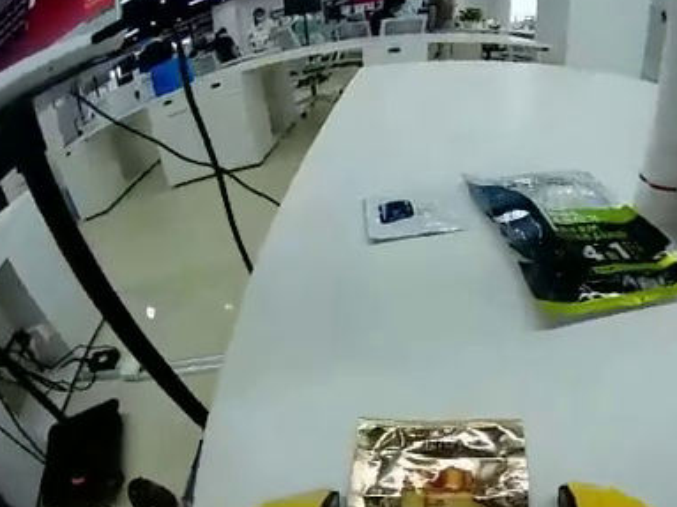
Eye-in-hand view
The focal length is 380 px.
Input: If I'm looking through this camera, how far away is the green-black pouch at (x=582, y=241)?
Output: 189 mm
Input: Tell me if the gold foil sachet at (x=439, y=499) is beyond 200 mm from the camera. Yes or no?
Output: no
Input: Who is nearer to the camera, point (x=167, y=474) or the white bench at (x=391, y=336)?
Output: the white bench at (x=391, y=336)
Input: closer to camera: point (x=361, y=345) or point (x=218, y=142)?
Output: point (x=361, y=345)
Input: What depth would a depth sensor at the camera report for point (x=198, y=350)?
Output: 1220 mm
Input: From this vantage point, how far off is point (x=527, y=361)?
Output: 138 mm
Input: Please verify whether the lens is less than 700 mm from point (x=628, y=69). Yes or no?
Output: no
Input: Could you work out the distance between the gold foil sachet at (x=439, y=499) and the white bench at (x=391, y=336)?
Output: 78 mm
